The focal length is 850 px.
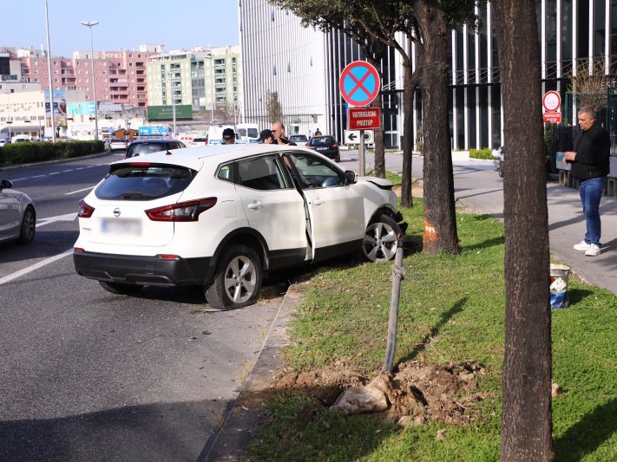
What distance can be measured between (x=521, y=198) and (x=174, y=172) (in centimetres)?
544

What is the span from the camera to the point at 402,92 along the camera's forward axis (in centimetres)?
6839

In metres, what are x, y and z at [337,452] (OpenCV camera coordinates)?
(0.16, 1.21, 4.67)

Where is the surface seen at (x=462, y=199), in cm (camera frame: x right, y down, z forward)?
(362, -73, 1999)

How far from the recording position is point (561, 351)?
6.14 m

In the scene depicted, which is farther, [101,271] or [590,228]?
[590,228]

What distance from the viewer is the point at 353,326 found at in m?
7.32

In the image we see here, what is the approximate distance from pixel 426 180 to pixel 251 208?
2968mm

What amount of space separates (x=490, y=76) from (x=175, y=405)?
53497mm

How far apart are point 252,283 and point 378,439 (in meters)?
4.50

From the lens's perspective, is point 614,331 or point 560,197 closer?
point 614,331

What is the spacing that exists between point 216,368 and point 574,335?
9.25 ft

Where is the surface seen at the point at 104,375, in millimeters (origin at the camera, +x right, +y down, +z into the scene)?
(-1572, 1117, 6615)

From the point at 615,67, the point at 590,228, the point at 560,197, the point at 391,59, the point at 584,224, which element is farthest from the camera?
the point at 391,59

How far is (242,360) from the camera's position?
705 cm

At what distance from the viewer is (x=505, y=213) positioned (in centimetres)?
404

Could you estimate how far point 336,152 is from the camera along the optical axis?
155 feet

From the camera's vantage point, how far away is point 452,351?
6304 millimetres

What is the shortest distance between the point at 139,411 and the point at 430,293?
3.64m

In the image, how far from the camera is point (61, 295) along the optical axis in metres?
9.91

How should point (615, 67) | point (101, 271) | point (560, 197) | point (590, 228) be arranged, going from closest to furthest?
point (101, 271)
point (590, 228)
point (560, 197)
point (615, 67)

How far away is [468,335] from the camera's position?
6.70 m

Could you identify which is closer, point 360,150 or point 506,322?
point 506,322
